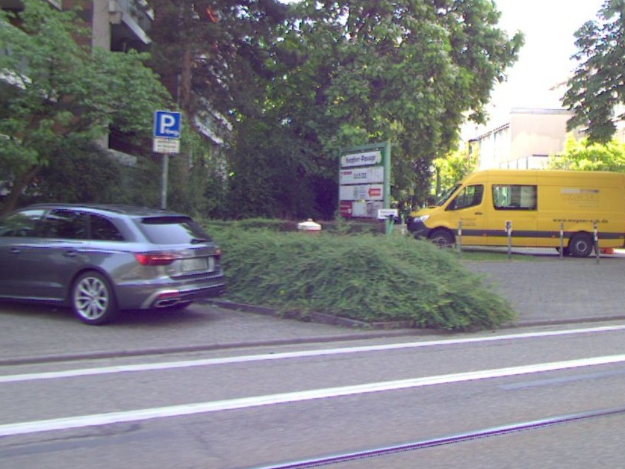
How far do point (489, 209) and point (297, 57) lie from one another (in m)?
7.54

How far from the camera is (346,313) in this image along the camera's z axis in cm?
956

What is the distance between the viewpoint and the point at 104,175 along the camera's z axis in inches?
701

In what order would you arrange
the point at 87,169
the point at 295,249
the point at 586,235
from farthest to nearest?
1. the point at 586,235
2. the point at 87,169
3. the point at 295,249

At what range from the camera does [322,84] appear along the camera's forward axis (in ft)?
78.8

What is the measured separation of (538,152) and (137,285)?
125ft

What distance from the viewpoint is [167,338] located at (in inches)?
316

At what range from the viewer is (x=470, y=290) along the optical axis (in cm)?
998

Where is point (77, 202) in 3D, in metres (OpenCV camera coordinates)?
(-5.63, -0.76, 18.19)

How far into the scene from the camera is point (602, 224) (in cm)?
2203

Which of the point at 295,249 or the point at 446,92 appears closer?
the point at 295,249

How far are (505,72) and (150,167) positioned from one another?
42.7ft

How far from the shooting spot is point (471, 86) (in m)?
28.7

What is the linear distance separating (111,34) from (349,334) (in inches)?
835

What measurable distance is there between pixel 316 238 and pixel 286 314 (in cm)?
147

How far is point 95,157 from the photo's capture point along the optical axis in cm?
1801

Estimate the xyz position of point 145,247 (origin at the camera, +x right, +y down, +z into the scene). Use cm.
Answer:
(-198, 15, 898)

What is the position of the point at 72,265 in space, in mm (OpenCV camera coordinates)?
(-2965, 361, 9419)

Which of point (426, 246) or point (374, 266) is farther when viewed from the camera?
point (426, 246)

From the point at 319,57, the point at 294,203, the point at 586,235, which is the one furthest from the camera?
the point at 319,57

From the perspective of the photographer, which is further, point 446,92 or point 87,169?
point 446,92

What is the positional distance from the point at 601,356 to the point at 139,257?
533cm

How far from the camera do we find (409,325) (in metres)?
9.49
